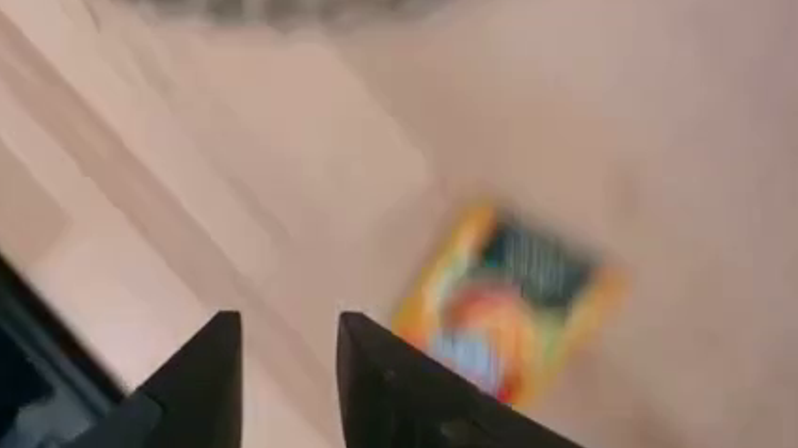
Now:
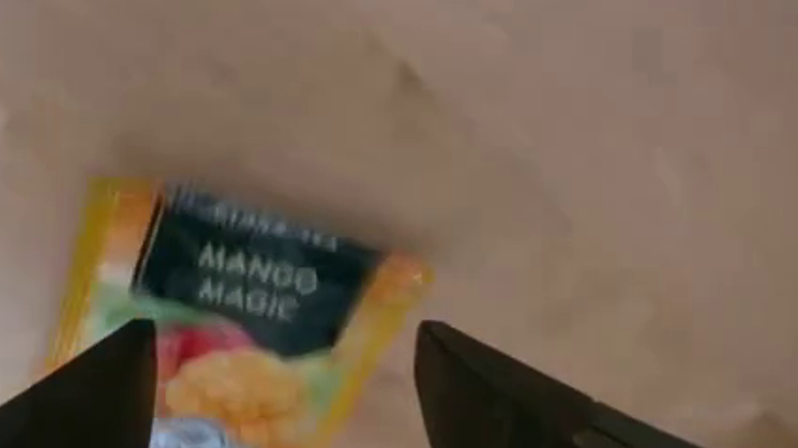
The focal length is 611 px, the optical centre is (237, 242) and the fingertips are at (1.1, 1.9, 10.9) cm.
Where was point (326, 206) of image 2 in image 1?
[580, 233]
